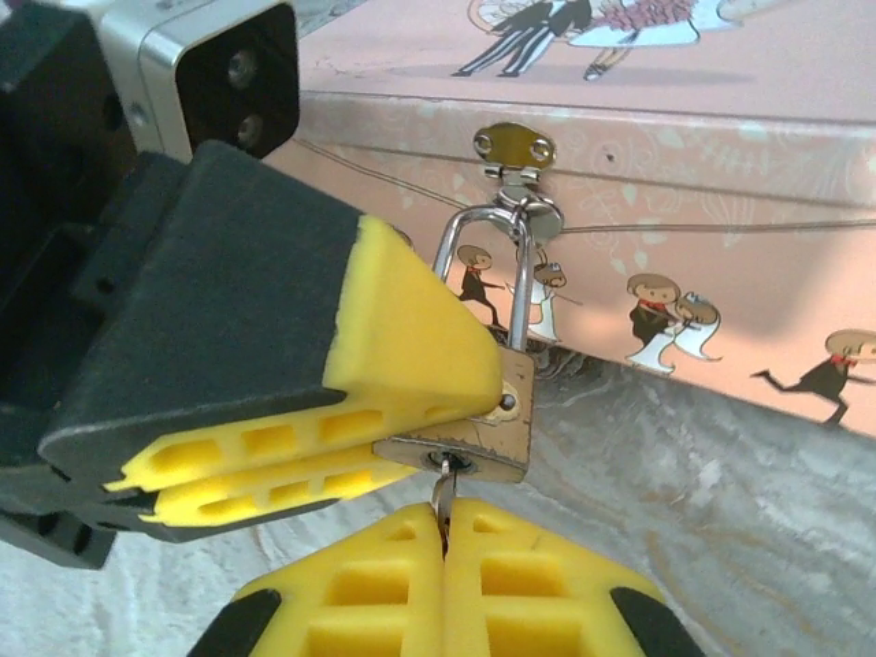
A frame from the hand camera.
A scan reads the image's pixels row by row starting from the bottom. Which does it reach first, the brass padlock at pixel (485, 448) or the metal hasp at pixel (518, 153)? The brass padlock.
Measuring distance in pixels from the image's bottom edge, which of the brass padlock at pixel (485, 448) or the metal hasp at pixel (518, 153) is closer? The brass padlock.
